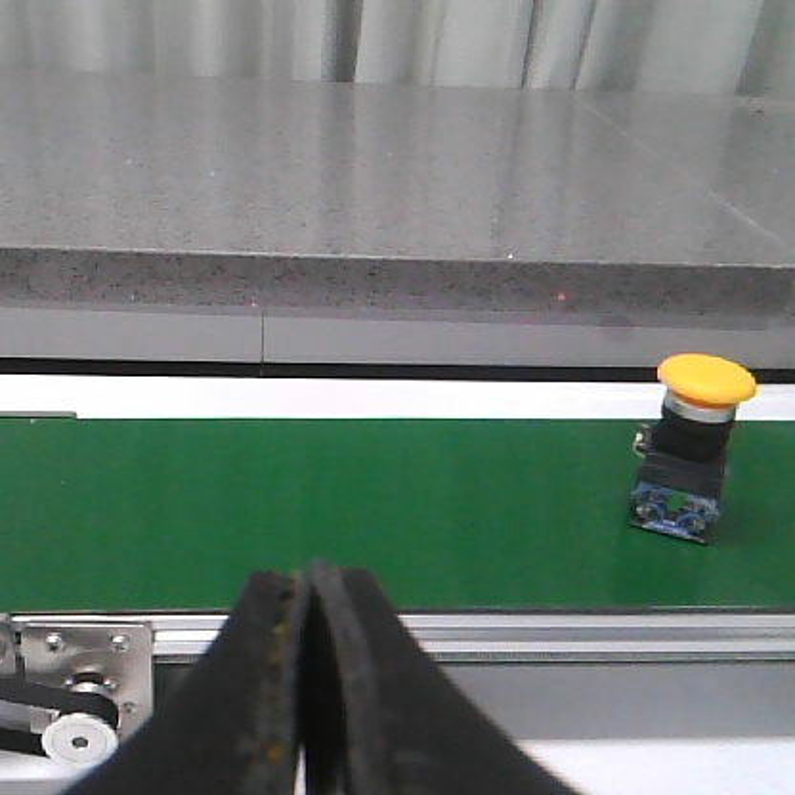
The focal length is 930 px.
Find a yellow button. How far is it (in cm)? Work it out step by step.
Pixel: (708, 381)
Opposite edges: (660, 380), (753, 380)
Size in the image = 753 - 660 = 93 px
Physical size ~ 3.9 cm
Depth = focal length * physical size / size in the image = 930 * 3.9 / 93 = 39.0 cm
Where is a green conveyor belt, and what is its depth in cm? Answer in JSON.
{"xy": [6, 515], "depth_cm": 41.0}
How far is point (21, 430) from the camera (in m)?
0.47
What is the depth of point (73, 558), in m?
0.39
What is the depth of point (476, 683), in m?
0.43
